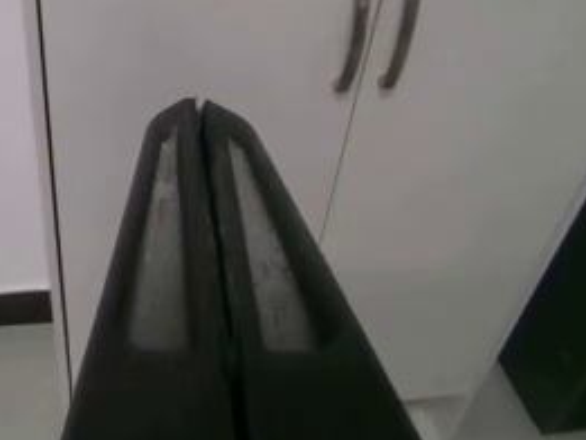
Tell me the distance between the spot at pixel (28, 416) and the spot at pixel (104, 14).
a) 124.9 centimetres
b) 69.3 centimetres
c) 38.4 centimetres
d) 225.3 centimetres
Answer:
b)
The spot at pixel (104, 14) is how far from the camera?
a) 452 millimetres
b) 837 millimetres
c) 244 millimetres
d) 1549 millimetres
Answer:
a)
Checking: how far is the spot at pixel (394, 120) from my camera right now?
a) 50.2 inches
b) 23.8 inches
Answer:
b)
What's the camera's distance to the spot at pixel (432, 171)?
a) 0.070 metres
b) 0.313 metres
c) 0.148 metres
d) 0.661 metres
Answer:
d)
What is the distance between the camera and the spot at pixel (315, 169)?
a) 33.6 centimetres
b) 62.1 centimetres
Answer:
b)
